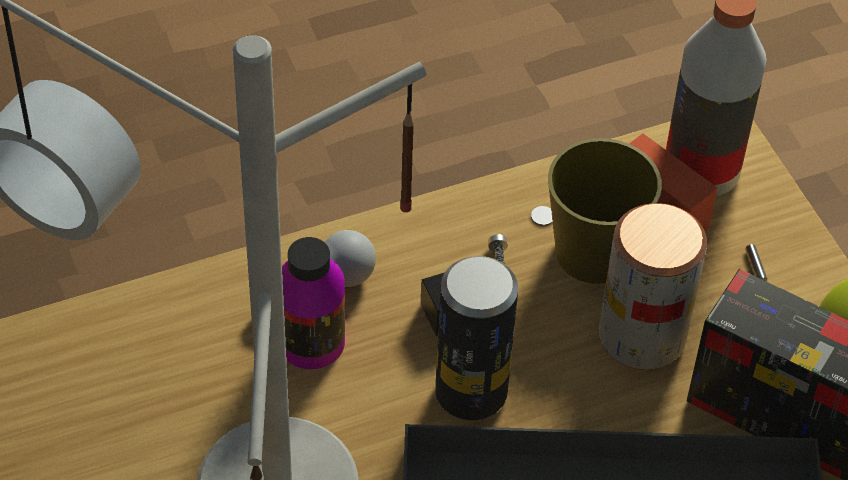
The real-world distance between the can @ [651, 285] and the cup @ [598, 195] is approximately 16 cm.
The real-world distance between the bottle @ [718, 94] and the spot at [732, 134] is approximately 5 cm.
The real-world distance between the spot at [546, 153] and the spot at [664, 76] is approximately 22 cm.
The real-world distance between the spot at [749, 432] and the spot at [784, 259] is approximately 17 cm.
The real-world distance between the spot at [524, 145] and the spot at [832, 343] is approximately 124 cm.
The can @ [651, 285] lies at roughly 140 cm from the camera.
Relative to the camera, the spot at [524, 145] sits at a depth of 260 cm.
